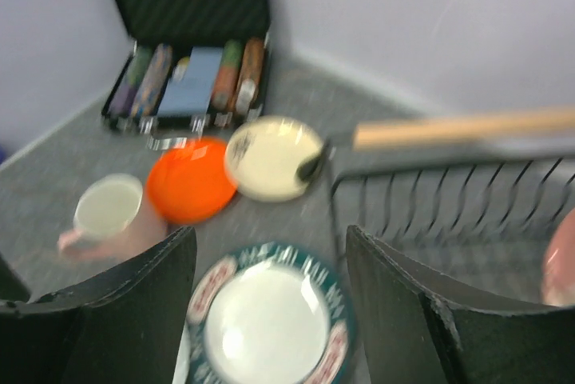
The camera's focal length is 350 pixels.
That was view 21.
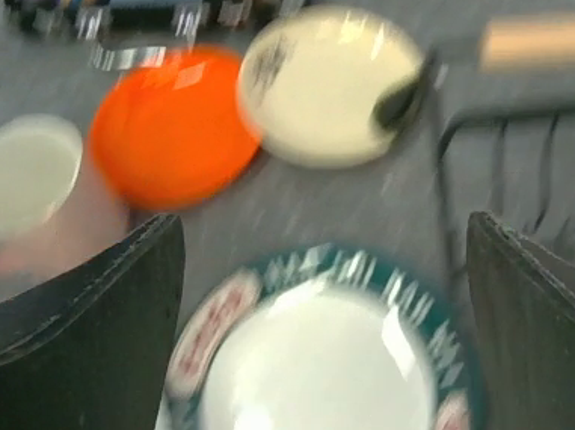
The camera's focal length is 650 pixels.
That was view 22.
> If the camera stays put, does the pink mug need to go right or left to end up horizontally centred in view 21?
Right
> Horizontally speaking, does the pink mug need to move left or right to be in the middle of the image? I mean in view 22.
Right
